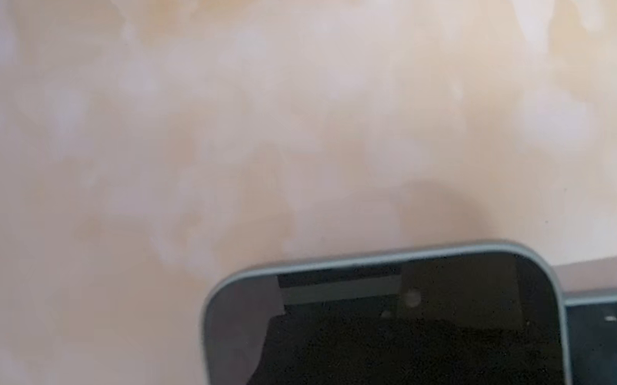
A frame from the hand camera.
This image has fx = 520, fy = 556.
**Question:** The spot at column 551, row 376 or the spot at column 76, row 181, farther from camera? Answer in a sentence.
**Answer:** The spot at column 76, row 181 lies farther out.

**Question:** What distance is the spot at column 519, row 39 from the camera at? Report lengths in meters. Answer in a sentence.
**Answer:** I'd estimate 0.107 meters.

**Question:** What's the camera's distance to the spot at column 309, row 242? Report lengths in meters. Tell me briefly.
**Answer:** Close to 0.114 meters.

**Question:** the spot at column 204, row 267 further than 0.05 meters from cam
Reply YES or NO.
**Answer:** YES.

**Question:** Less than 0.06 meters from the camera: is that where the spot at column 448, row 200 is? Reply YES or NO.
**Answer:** NO.

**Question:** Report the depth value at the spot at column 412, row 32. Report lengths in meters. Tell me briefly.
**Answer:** 0.110 meters.

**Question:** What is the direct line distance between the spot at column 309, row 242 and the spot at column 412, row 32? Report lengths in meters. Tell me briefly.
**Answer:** Straight line: 0.047 meters.

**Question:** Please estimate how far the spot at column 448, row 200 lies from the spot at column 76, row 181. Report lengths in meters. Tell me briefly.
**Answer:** 0.078 meters

